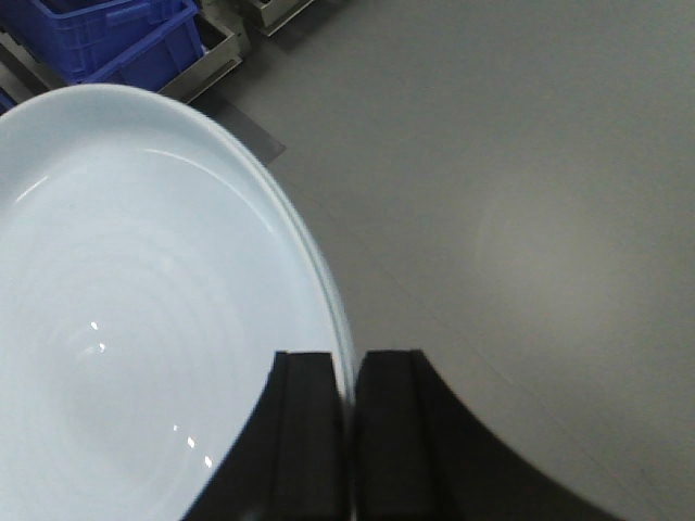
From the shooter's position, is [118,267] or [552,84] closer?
[118,267]

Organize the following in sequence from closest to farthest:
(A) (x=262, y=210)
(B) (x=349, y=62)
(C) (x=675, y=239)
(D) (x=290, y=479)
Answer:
(D) (x=290, y=479) < (A) (x=262, y=210) < (C) (x=675, y=239) < (B) (x=349, y=62)

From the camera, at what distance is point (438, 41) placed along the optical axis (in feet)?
5.049

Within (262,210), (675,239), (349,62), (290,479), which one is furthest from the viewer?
(349,62)

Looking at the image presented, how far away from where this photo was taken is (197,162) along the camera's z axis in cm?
15.1

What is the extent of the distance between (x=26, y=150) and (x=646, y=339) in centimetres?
125.3

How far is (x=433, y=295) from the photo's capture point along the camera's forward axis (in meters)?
1.231

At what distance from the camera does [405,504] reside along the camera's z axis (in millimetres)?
74

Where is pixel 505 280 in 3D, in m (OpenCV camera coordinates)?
(0.358, 0.085, 1.222)

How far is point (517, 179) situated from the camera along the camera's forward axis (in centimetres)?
132.1

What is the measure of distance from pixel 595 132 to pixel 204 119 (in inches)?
55.01

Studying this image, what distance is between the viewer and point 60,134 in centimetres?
16.8

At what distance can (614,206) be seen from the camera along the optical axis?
1267 millimetres

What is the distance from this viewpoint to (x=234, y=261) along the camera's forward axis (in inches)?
5.88

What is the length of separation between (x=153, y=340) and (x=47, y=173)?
66mm

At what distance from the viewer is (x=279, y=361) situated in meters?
0.105

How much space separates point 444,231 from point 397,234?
0.368ft

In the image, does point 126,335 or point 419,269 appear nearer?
point 126,335

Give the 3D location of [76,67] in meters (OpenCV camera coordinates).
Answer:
(-0.722, -0.469, 1.441)

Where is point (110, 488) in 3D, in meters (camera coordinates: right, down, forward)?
(-0.067, 0.069, 0.152)

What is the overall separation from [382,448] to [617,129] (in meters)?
1.461

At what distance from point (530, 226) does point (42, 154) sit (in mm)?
1217

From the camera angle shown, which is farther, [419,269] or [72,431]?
[419,269]
